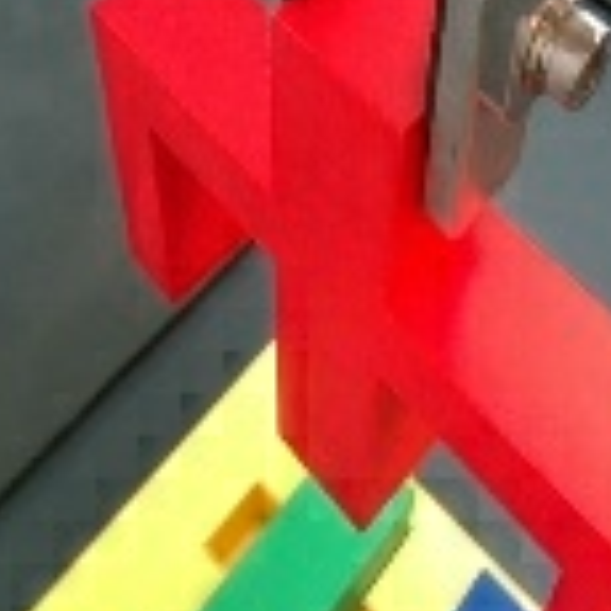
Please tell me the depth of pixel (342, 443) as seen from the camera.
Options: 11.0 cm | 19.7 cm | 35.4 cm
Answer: 19.7 cm
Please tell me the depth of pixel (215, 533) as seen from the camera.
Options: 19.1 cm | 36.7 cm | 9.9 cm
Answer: 36.7 cm
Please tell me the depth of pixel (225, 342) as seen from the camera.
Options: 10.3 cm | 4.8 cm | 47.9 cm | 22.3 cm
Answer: 47.9 cm
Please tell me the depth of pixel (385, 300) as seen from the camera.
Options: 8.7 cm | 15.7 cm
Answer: 15.7 cm
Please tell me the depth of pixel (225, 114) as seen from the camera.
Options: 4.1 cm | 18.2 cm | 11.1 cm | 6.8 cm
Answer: 18.2 cm
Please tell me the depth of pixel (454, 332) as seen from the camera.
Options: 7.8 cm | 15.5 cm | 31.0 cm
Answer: 15.5 cm
